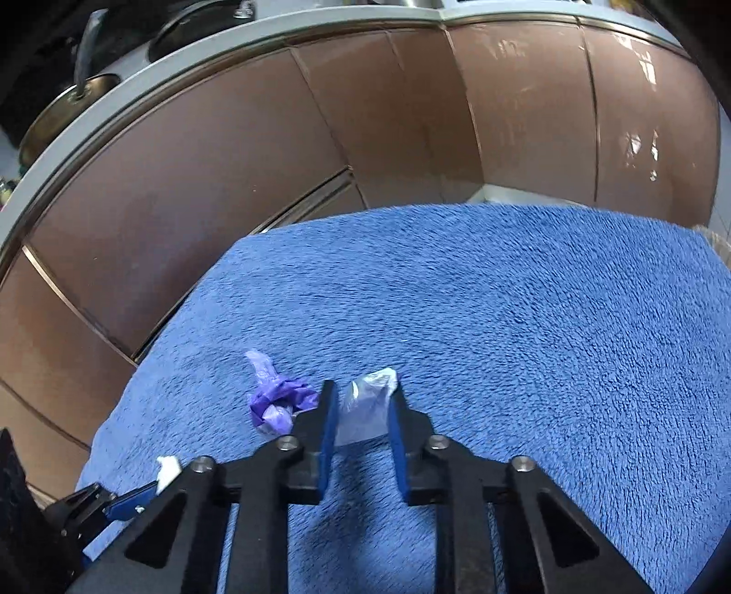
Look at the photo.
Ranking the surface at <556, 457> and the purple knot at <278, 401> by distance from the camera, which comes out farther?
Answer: the purple knot at <278, 401>
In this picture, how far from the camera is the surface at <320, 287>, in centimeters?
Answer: approximately 21.8 cm
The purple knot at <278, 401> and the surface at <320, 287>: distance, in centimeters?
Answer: approximately 10.5 cm
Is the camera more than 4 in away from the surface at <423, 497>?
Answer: no
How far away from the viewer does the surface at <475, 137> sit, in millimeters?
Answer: approximately 799 mm
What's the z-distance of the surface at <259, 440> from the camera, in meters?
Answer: approximately 0.148 m
